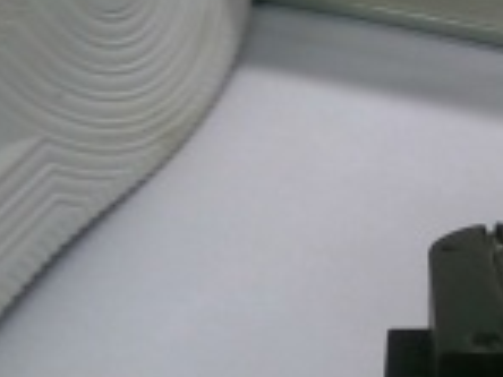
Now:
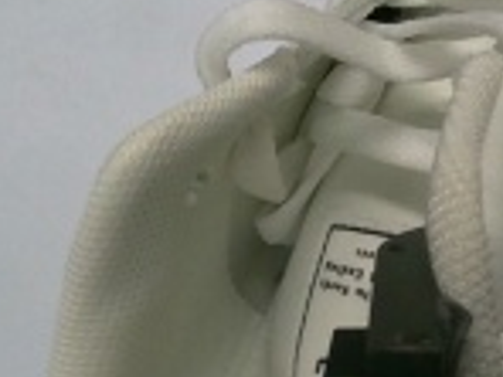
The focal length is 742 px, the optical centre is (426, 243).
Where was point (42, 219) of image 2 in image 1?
out of view
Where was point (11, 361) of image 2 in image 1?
out of view
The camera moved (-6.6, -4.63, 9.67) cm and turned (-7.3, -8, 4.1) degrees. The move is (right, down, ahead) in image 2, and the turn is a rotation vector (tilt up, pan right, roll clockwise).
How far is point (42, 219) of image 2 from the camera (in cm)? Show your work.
Same point in image 1: out of view, so can't triangulate
Estimated depth ≈ 25.5 cm
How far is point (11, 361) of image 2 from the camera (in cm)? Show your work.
Same point in image 1: out of view, so can't triangulate
Estimated depth ≈ 22.9 cm
